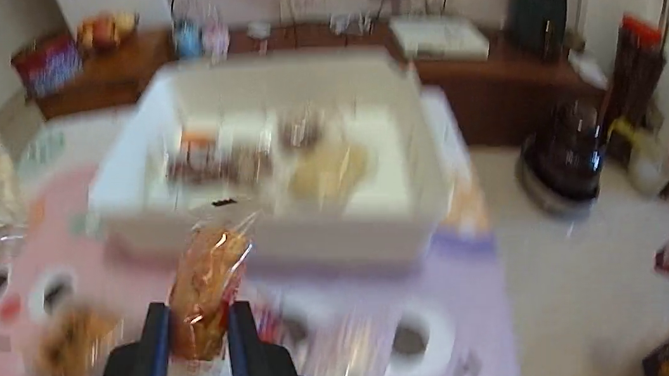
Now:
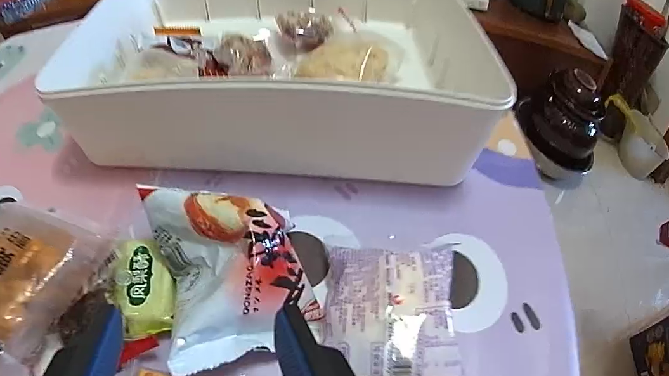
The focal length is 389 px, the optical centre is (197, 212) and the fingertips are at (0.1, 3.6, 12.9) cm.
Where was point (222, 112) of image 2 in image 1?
[233, 227]
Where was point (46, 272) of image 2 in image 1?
[102, 344]
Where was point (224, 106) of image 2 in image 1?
[235, 224]
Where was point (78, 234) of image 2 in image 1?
[126, 317]
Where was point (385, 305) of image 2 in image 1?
[340, 371]
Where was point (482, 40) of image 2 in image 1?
[439, 149]
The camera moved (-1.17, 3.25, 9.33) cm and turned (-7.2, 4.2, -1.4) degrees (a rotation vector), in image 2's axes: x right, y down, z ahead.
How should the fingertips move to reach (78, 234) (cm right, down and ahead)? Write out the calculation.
Match in image 1: (126, 317)
Lens distortion: too large to triangulate
Depth by eye ≈ 22.5 cm
Right of the camera ≈ -7.1 cm
Down from the camera ≈ 1.3 cm
From the fingertips = (right, down, depth) - fingertips = (-7.1, 1.3, 22.5) - (0.1, 3.6, 12.9) = (-7.2, -2.3, 9.6) cm
Between the fingers? no
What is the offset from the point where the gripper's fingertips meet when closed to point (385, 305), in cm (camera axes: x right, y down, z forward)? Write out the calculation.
Match in image 1: (340, 371)
Lens distortion: significant, but it mostly cancels in the depth
Without the rotation = (340, 371) rotated by (7.2, -4.2, 1.4) degrees = (300, 316)
Disparity in x = 300 - 385 = -85 px
Pixels from centre = 300 - 197 = 103 px
Depth = (focal length * move right - pixels from centre * move ahead) / disparity = (389 * (-1.17) - 103 * 9.33) / (-85) = (-455.13 - 960.99) / (-85) = -1416.12 / (-85) = 16.7 cm
Right of the camera ≈ 9.0 cm
Down from the camera ≈ 4.5 cm
From the fingertips = (right, down, depth) - fingertips = (9.0, 4.5, 16.7) - (0.1, 3.6, 12.9) = (8.9, 0.9, 3.8) cm
Between the fingers? no
